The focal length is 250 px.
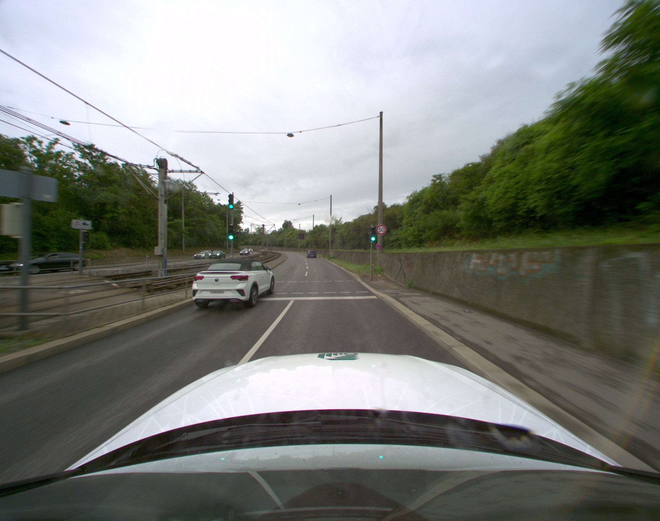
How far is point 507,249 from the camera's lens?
5.58 m

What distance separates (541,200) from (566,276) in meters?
2.87

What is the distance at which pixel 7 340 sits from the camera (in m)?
4.21

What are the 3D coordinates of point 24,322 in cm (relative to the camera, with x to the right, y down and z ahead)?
(-597, 120, 475)

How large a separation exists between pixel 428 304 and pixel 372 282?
6.59 metres

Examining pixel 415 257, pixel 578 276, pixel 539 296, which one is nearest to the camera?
pixel 578 276

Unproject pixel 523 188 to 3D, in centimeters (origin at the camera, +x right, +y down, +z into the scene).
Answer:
(524, -192, 686)

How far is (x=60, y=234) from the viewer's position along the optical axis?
75.9 ft

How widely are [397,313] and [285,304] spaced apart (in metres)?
3.60

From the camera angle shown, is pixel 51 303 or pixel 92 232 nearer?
pixel 51 303

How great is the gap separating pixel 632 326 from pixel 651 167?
3.86 m

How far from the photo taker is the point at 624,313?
3292 mm

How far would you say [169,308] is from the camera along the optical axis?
700 cm

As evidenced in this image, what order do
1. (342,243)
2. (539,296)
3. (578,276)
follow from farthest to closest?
(342,243)
(539,296)
(578,276)

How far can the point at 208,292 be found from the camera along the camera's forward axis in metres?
6.34

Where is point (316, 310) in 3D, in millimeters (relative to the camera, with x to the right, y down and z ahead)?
(-513, 1462, 7042)

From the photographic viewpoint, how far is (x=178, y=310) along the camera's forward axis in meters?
7.25

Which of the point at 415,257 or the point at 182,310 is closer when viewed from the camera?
the point at 182,310

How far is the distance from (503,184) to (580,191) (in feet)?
7.21

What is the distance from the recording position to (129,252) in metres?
31.5

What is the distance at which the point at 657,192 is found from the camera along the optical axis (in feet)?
15.0

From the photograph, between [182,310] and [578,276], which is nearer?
[578,276]

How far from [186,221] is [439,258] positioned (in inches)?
1989
